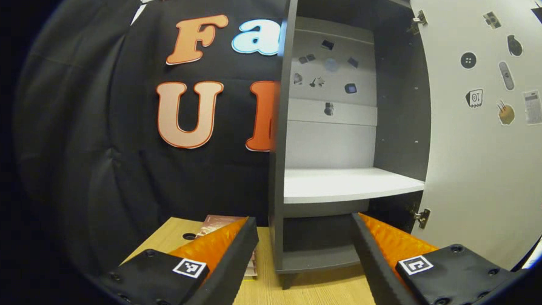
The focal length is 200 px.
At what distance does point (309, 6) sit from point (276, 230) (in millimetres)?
717

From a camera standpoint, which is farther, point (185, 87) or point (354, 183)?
point (185, 87)

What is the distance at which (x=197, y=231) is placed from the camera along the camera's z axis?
2.296ft

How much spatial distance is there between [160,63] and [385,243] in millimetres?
1001

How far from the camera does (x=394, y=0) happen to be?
28.6cm

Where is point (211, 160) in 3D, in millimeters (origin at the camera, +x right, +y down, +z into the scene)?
(-242, 40, 767)

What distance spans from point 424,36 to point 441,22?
79 mm

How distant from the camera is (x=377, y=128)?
59.2 centimetres

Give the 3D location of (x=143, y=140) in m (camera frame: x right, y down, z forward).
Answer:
(-0.595, -0.043, 0.757)

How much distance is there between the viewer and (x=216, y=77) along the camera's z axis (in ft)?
2.387

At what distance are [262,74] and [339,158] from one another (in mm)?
482

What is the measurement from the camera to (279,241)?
34.0cm

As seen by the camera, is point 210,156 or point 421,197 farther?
point 210,156

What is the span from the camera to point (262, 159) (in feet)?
2.522

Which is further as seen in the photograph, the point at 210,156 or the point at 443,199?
the point at 210,156

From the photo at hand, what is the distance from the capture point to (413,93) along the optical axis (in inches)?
15.46

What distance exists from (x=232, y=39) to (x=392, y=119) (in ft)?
2.445

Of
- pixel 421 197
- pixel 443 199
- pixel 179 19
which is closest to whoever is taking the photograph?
pixel 443 199

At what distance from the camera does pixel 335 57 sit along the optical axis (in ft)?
1.870

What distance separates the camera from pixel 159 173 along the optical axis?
0.777m

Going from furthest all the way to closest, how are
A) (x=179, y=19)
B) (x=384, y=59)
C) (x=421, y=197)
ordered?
(x=179, y=19)
(x=384, y=59)
(x=421, y=197)

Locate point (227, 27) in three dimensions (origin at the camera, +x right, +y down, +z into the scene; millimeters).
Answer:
(-227, -633, 701)

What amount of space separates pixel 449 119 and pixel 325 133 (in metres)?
0.382
